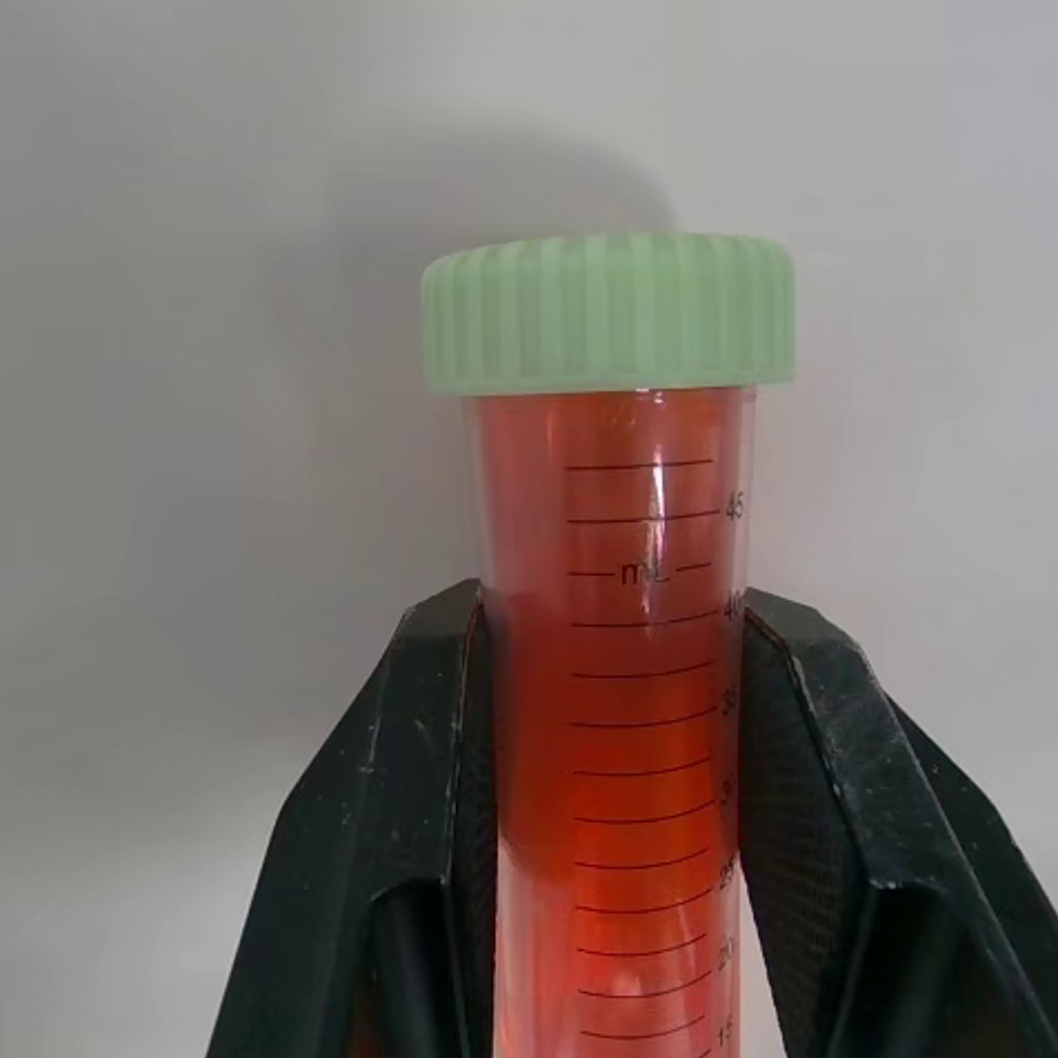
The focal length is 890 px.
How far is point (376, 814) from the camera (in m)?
0.062
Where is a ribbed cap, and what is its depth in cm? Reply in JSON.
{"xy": [612, 312], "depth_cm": 7.1}
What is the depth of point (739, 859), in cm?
9.1
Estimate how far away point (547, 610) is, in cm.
8.0
